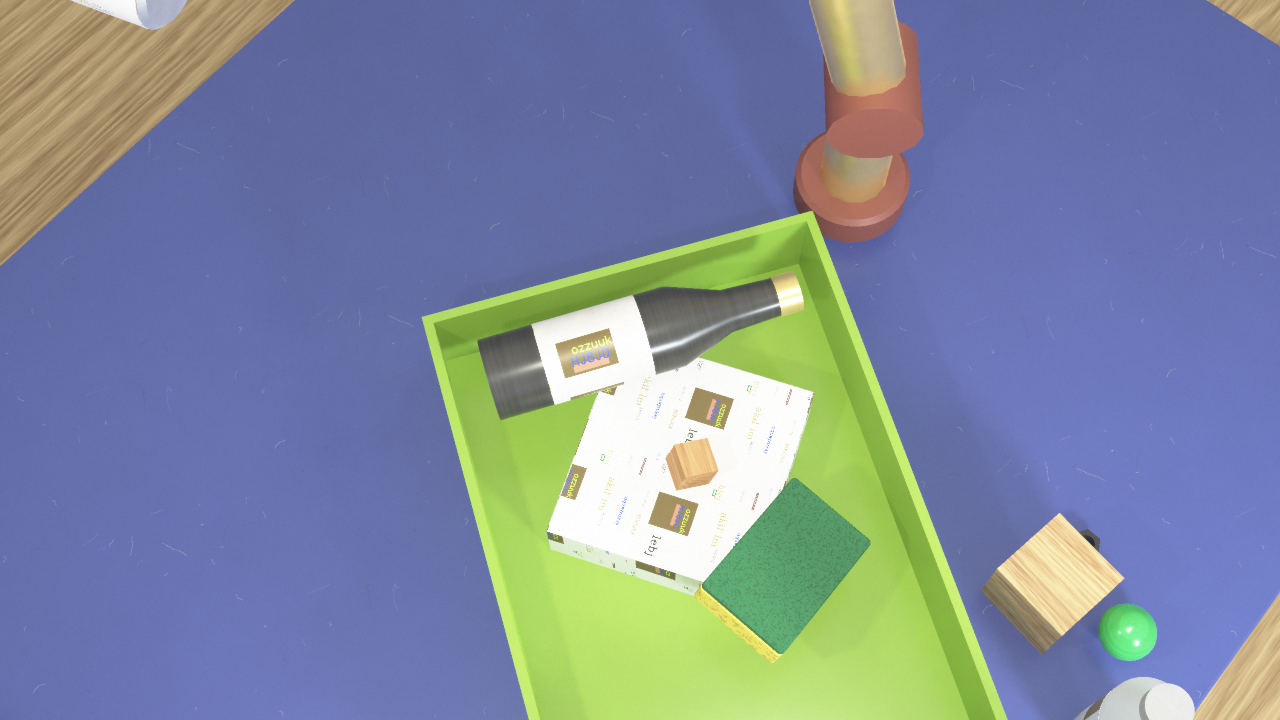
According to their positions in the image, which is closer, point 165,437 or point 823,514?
point 823,514

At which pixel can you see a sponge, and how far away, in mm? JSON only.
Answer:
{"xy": [782, 570], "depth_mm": 1061}

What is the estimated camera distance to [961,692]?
1.101 meters

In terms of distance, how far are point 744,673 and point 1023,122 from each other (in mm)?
511

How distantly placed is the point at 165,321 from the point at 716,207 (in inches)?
17.43

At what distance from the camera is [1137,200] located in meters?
1.259

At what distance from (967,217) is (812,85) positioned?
171 millimetres

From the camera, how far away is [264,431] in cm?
119.3

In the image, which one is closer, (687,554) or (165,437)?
(687,554)

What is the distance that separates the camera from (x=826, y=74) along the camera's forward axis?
1.119 meters

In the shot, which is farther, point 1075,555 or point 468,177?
point 468,177

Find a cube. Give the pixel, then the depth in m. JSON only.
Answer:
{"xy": [1051, 583], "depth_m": 1.078}

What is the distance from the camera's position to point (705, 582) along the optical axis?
104.5 centimetres

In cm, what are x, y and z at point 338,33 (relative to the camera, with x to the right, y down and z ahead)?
(-25.5, -27.6, 133.0)

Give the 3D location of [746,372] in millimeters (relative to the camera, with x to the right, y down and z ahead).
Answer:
(78, 9, 1151)

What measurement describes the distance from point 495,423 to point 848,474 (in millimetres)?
268

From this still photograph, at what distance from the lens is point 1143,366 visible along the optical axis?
1.204 m

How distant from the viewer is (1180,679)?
3.650 ft

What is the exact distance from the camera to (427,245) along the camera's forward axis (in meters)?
1.252
